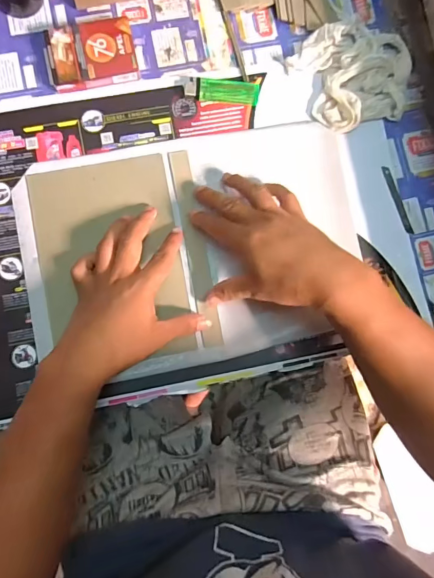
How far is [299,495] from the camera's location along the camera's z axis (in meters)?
0.412

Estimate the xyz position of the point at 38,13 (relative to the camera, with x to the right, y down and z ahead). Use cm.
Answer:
(-19.5, -30.2, 40.3)

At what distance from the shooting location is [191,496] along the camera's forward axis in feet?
1.393

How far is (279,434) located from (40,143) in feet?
1.362

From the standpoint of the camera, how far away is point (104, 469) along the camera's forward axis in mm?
438

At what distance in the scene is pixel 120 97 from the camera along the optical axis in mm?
410

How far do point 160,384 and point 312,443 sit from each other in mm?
186

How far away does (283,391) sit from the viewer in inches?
19.28

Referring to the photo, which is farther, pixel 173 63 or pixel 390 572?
pixel 173 63

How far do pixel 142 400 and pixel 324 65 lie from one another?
16.30 inches

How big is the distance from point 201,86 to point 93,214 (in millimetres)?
180

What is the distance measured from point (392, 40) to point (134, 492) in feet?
1.878

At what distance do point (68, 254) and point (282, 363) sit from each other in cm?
25.0

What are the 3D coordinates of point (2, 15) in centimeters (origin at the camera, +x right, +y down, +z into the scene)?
(-23.3, -29.7, 39.9)

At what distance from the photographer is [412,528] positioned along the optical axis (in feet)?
2.486

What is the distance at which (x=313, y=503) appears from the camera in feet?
1.347

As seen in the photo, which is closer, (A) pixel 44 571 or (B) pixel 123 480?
(A) pixel 44 571

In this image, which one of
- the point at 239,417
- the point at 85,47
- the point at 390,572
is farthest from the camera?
the point at 239,417

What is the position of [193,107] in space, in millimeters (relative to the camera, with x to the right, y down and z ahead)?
(-26, -199, 420)

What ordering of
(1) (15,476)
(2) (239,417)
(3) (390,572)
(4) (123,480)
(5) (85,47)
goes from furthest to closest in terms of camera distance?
(2) (239,417), (4) (123,480), (5) (85,47), (3) (390,572), (1) (15,476)

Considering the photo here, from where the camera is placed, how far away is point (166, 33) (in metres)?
0.419

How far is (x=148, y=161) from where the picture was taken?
0.412 m

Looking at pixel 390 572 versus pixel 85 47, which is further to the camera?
pixel 85 47
